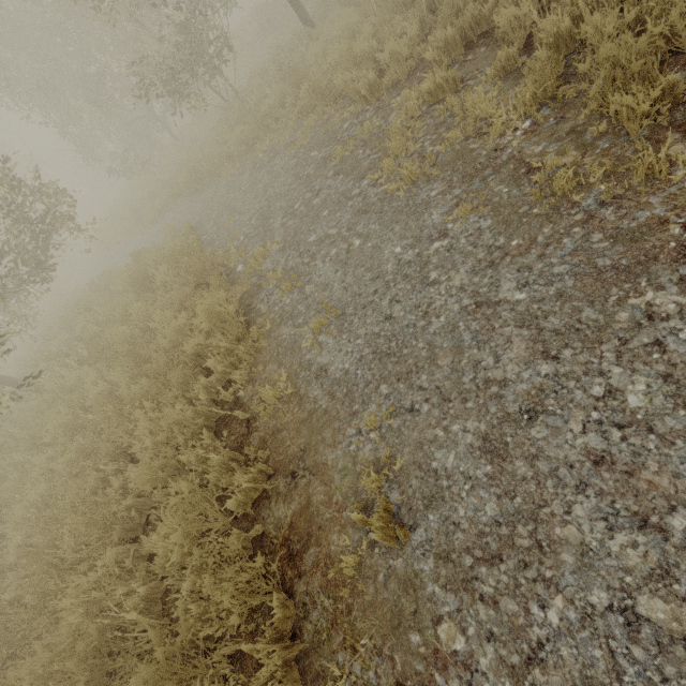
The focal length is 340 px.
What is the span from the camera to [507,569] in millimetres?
1839

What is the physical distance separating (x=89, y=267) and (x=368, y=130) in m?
20.4

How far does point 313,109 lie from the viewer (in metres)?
8.62

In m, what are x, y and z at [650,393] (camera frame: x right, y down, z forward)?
(1.66, 0.28, 1.86)

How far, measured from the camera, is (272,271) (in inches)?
210

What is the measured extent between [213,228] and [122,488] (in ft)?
20.5

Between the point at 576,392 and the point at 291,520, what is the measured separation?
2.29m

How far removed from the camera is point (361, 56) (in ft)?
23.0

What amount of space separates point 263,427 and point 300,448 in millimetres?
653

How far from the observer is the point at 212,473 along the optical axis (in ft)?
12.0

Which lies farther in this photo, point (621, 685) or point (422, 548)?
point (422, 548)

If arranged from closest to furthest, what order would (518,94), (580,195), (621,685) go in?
1. (621,685)
2. (580,195)
3. (518,94)

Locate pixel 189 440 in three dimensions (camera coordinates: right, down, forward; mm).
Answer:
(-1834, 1157, 4090)

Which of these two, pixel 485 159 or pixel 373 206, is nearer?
pixel 485 159

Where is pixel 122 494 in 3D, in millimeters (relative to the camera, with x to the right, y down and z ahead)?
(-2827, 1947, 4402)

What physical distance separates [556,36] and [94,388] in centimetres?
822

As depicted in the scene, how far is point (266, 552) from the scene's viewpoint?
2799 mm

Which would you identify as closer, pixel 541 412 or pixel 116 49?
pixel 541 412

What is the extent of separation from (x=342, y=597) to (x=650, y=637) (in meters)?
1.60

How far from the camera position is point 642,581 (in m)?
1.54

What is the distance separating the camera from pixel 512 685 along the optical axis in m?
1.61

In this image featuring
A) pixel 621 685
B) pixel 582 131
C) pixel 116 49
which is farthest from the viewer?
pixel 116 49

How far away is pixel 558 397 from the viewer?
211 centimetres
